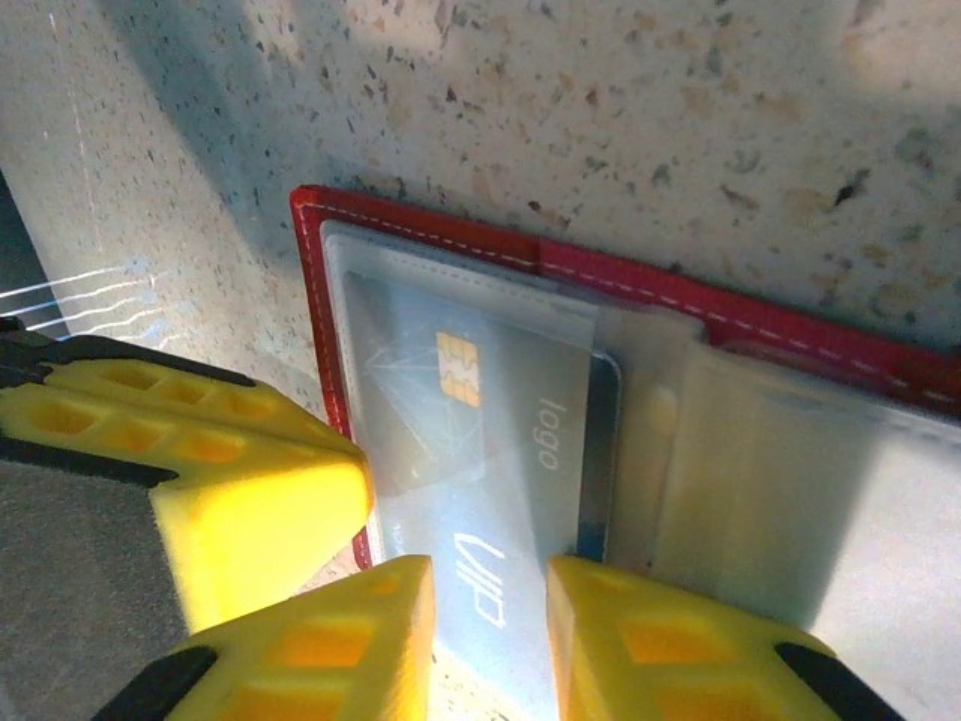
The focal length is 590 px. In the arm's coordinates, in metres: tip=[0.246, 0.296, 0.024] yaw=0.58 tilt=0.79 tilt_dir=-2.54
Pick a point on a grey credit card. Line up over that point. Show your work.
Grey credit card: at (481, 436)
Where the gripper would land: (525, 558)
Gap right in the picture ≈ -0.009 m
Gap up in the picture ≈ 0.021 m
Picture right, in the arm's axes = (cos(yaw), sin(yaw)) = (cos(0.58), sin(0.58)) = (0.836, 0.548)
Picture up, in the arm's axes = (-sin(yaw), cos(yaw)) = (-0.548, 0.836)
Move = gap right × picture right + gap up × picture up = -0.009 × (0.836, 0.548) + 0.021 × (-0.548, 0.836) = (-0.019, 0.013) m
New position = tip + move = (0.246, 0.296) + (-0.019, 0.013) = (0.227, 0.309) m
Distance to move = √((-0.019)² + 0.013²) = 0.023 m
Already lined up (within 0.02 m)? 0.023 ≥ 0.02, so no
